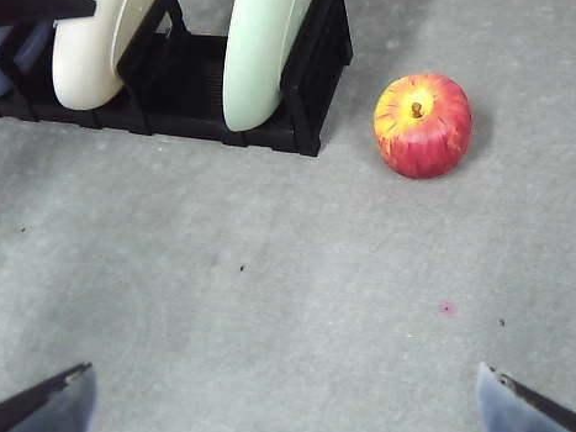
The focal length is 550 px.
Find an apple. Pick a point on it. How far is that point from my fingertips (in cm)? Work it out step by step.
Where the fingertips would meet: at (299, 378), depth ≈ 13.4 cm
Apple: at (422, 111), depth ≈ 39.3 cm
Forward = object depth - fingertip depth = 39.3 - 13.4 = 25.9 cm
Right of the fingertips ≈ 8.7 cm
Down from the fingertips ≈ -13.8 cm
Distance = √(forward² + right² + down²) = √(25.9² + 8.7² + (-13.8)²) = 30.6 cm
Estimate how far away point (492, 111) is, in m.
0.452
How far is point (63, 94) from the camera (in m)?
0.437
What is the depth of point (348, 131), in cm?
47.6
